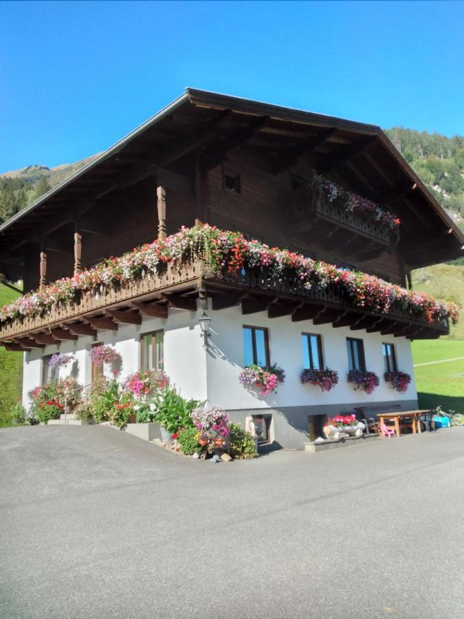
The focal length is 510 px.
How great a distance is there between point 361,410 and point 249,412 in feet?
19.9

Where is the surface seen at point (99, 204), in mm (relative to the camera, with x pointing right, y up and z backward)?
(-4859, 3840, -18672)

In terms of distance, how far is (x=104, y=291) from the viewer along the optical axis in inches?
604

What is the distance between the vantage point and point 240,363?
1503 centimetres

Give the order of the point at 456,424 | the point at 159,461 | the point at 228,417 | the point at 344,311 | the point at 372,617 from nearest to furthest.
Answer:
the point at 372,617
the point at 159,461
the point at 228,417
the point at 344,311
the point at 456,424

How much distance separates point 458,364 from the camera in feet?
127

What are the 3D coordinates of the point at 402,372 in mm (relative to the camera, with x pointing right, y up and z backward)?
(7352, -2713, -21984)

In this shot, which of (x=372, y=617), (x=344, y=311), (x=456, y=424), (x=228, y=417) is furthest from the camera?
(x=456, y=424)

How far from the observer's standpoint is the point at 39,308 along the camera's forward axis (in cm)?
1823

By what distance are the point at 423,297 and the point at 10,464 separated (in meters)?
16.5

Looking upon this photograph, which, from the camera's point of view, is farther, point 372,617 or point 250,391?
point 250,391

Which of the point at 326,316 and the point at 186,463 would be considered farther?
the point at 326,316

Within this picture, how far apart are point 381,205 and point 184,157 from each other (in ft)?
35.1

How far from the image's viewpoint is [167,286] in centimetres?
1309

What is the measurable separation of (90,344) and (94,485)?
9534mm

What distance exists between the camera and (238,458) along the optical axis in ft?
43.3

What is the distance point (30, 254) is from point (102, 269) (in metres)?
10.5

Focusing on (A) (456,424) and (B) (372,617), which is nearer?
(B) (372,617)

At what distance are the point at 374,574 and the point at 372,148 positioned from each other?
59.7 ft

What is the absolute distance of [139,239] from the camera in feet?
58.9

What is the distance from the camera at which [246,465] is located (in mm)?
11953

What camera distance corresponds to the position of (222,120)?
13461mm

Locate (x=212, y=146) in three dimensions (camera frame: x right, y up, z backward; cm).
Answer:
(-57, 481, -1509)
